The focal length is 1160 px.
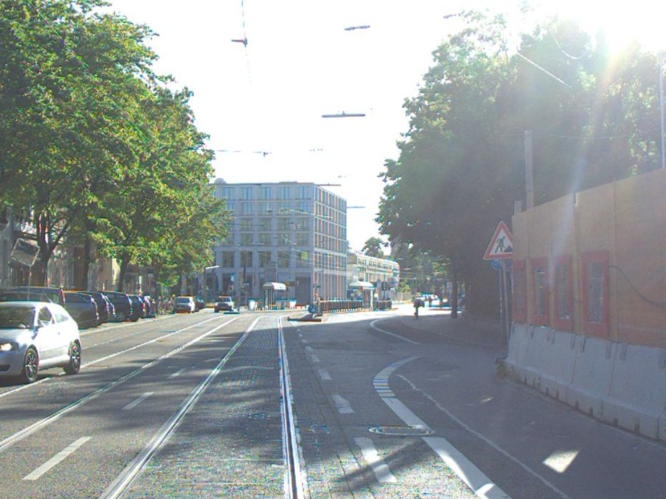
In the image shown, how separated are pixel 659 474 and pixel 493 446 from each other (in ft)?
6.14

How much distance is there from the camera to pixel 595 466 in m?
10.4

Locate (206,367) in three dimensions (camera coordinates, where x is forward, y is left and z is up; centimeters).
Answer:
(2351, 257, -228)

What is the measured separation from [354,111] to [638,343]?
30189mm

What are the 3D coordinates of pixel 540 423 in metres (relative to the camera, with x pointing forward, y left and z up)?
(14.01, -2.51, -2.00)

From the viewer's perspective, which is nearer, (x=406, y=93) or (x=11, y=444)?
(x=11, y=444)

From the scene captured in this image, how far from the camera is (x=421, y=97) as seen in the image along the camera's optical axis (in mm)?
54886

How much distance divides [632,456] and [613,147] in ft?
82.5

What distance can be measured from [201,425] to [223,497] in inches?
189

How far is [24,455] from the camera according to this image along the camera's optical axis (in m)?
10.7

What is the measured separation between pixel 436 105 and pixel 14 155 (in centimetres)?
2191

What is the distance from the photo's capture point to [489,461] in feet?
34.8

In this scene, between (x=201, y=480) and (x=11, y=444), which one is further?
(x=11, y=444)

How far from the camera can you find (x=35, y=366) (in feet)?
67.8

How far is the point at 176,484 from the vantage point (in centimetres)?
915

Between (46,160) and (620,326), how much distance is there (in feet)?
94.0

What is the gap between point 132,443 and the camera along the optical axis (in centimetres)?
1163

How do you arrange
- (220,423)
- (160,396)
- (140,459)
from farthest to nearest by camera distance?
1. (160,396)
2. (220,423)
3. (140,459)

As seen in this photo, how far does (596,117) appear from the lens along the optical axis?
3587 cm

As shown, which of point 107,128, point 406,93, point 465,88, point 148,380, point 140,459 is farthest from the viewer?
point 406,93

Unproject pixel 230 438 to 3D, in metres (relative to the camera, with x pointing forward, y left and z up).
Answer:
(12.04, 1.07, -1.87)

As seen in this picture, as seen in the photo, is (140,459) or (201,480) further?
(140,459)

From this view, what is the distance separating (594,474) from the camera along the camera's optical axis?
9985 mm
